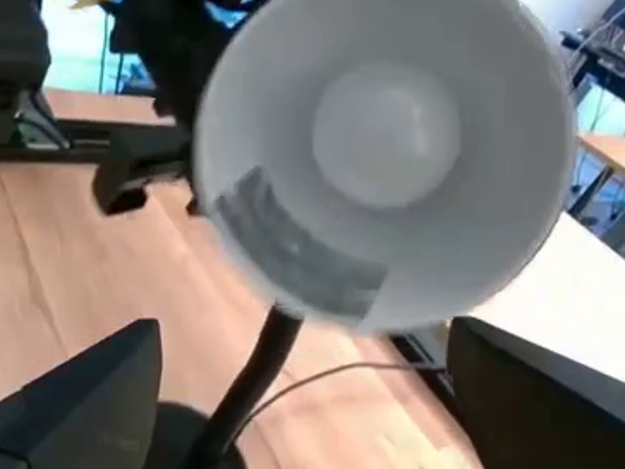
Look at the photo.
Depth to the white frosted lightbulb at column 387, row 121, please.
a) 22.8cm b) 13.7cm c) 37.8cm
a)
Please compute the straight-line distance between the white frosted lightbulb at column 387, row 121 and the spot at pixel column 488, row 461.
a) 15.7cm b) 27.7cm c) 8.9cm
a)
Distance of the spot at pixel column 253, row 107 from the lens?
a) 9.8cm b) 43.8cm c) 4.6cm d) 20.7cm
d)
